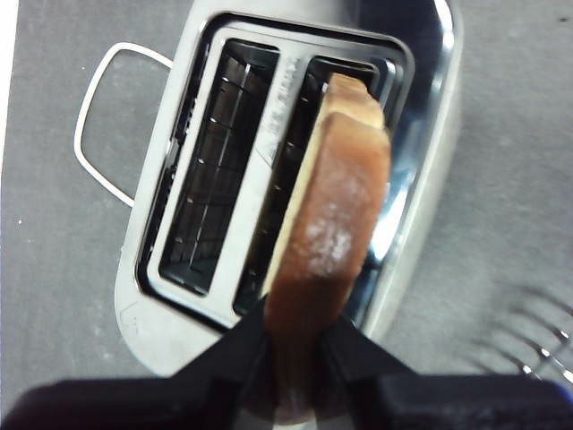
| range to the spot at pixel x=63, y=22 | 54.1 centimeters |
| range to the spot at pixel x=25, y=245 | 56.1 centimeters |
| range to the spot at pixel x=407, y=149 | 18.9 centimeters |
